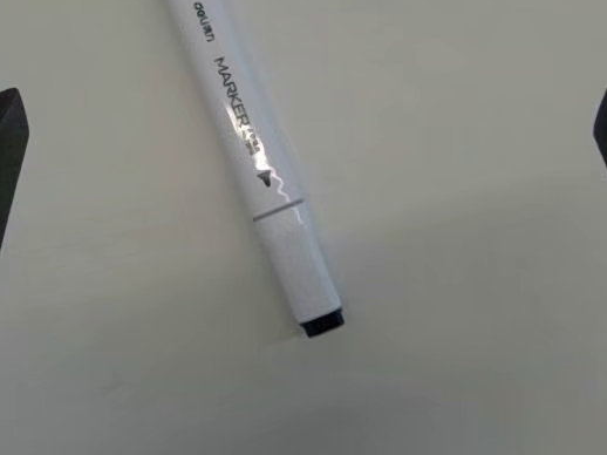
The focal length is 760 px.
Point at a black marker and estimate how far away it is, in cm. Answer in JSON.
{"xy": [231, 89], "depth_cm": 21.7}
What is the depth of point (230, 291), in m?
0.227
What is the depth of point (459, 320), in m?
0.222
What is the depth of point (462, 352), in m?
0.221
